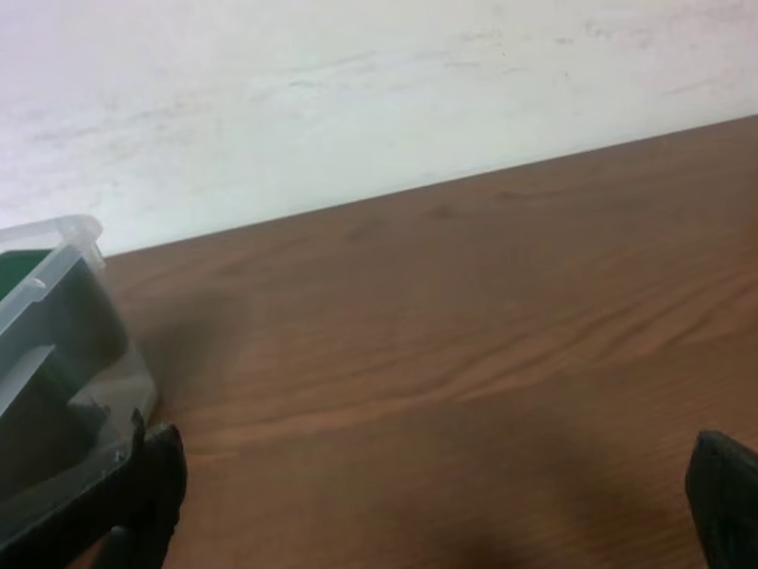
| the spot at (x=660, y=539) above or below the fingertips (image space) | below |
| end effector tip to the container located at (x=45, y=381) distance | 27.6 cm |
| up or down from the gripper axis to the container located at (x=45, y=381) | down |
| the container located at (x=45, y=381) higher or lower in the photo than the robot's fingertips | higher |
